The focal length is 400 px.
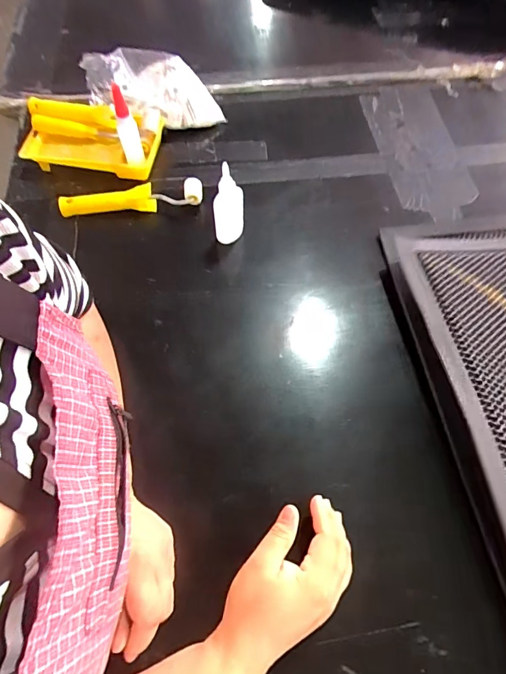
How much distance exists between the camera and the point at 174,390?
48.4cm

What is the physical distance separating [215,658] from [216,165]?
2.035ft

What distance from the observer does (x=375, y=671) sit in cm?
36.5

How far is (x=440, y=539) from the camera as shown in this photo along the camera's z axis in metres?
0.40

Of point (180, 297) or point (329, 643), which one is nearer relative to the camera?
point (329, 643)

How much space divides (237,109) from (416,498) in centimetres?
66.0

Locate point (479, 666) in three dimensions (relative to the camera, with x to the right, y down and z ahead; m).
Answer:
(0.203, 0.297, 0.364)

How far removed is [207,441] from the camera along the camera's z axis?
45.5cm

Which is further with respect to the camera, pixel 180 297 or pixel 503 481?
pixel 180 297

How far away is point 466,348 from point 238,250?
31.7 centimetres

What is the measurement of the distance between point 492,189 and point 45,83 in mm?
814

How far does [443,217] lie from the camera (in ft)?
1.91

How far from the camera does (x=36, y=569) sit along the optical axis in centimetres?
24.6

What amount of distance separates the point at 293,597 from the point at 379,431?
206 millimetres

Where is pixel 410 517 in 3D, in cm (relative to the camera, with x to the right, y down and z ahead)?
(16.2, 18.5, 41.5)

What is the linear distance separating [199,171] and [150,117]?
112 mm

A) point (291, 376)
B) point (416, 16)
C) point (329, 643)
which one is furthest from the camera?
point (416, 16)

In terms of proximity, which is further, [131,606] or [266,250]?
[266,250]

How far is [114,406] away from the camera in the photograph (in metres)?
0.33

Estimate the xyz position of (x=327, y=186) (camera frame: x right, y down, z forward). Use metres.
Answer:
(0.115, -0.230, 0.618)

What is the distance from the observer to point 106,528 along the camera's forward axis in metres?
0.28

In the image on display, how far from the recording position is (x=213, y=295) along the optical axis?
1.801ft

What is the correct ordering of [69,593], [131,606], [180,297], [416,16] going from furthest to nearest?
[416,16]
[180,297]
[131,606]
[69,593]
